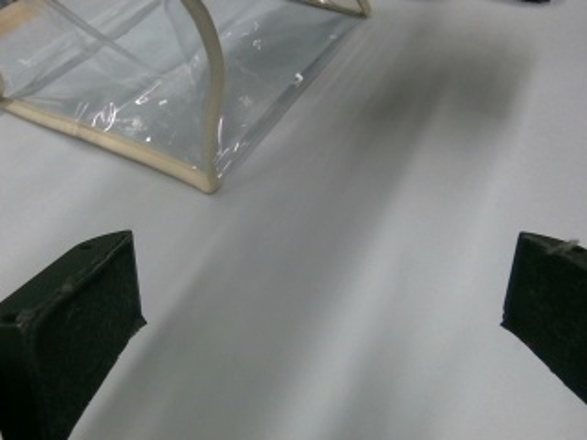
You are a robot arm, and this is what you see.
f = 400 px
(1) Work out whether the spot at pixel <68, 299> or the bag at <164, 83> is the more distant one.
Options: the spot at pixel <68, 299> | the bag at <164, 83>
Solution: the bag at <164, 83>
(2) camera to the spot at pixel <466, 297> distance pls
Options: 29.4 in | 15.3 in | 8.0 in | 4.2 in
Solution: 8.0 in
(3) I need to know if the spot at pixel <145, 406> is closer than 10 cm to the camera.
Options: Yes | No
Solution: No
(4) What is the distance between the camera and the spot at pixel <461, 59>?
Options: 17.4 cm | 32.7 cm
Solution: 32.7 cm
